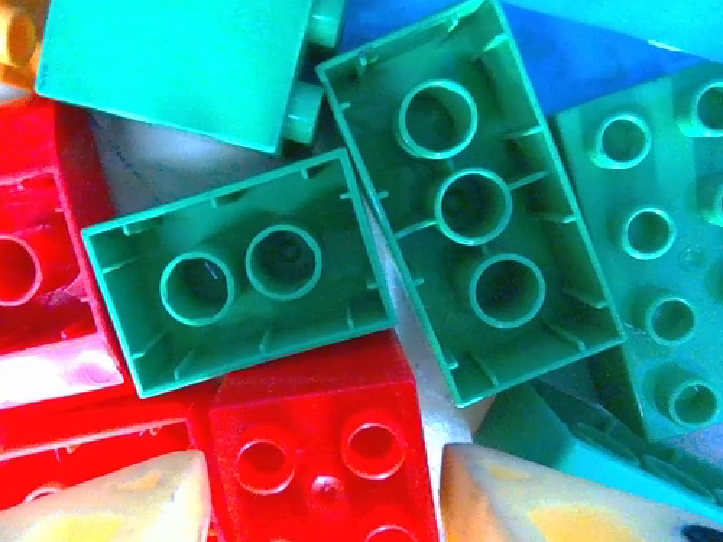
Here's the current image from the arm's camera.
**how far is the green lego near 443,126 from the long green brick near 661,155 in real life
No need to be exact.**
The distance is about 4cm.

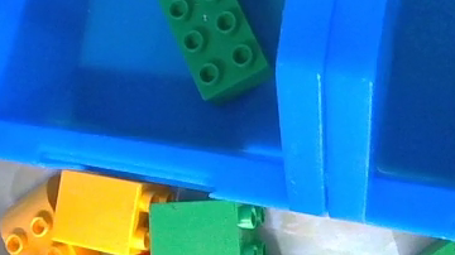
**how far is the green brick near 226,61 from the small yellow lego near 103,212 in real life
No need to be exact.**
The distance is about 8cm.

